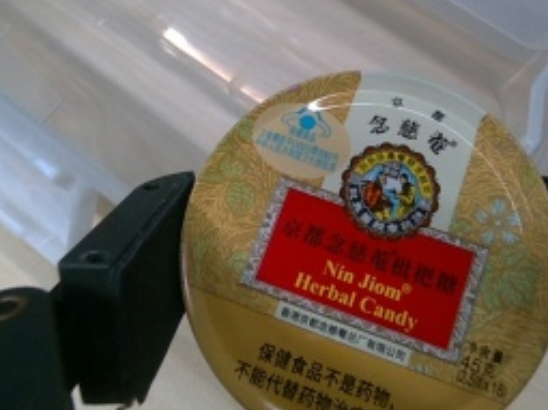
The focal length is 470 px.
What is the Euclidean distance between the red label @ (394, 282) and the box @ (114, 22)? A rough figure will do. Don't use digits.
=> eleven inches
what depth is the box @ (114, 22) at
A rough figure will do. Don't use digits.
=> eleven inches
How far from the camera would you say the red label @ (394, 282) is? A rough figure will do. Don't use digits.
=> three inches
